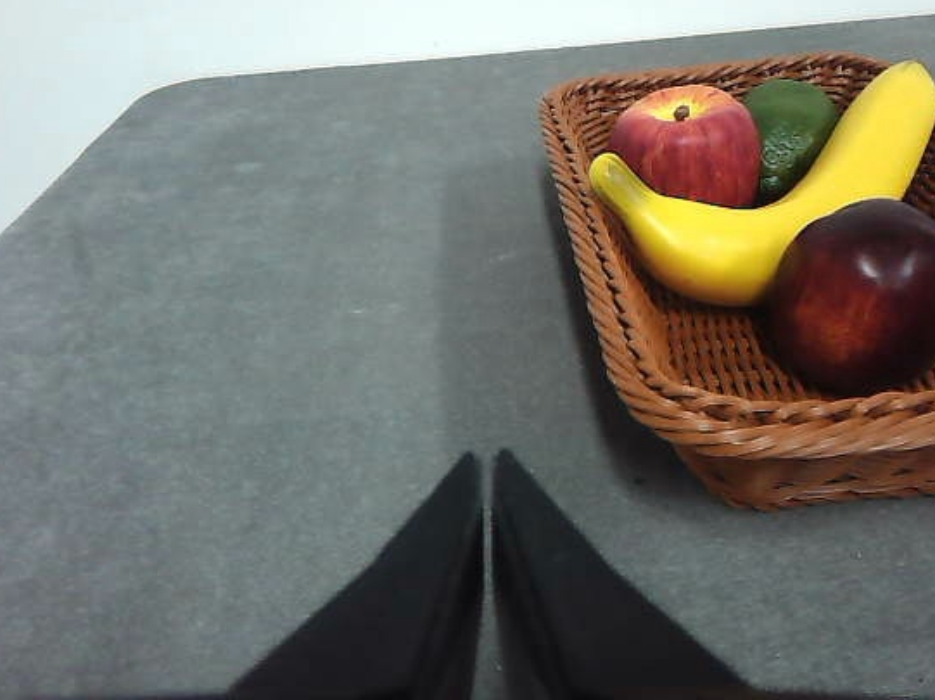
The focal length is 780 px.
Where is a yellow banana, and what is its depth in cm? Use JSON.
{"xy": [714, 254], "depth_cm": 30.4}
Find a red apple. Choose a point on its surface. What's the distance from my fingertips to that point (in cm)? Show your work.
Where the fingertips would meet: pixel (494, 474), depth ≈ 12.3 cm
Red apple: pixel (688, 139), depth ≈ 33.7 cm
Forward = object depth - fingertip depth = 33.7 - 12.3 = 21.4 cm
Right of the fingertips ≈ 8.5 cm
Down from the fingertips ≈ -9.3 cm
Total distance = sqrt(forward^2 + right^2 + down^2) = sqrt(21.4^2 + 8.5^2 + (-9.3)^2) = 24.8 cm
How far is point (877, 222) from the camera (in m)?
0.269
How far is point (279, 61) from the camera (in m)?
0.706
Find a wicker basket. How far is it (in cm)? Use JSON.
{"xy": [764, 441], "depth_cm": 20.6}
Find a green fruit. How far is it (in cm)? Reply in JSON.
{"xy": [795, 116], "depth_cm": 38.5}
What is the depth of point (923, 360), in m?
0.268
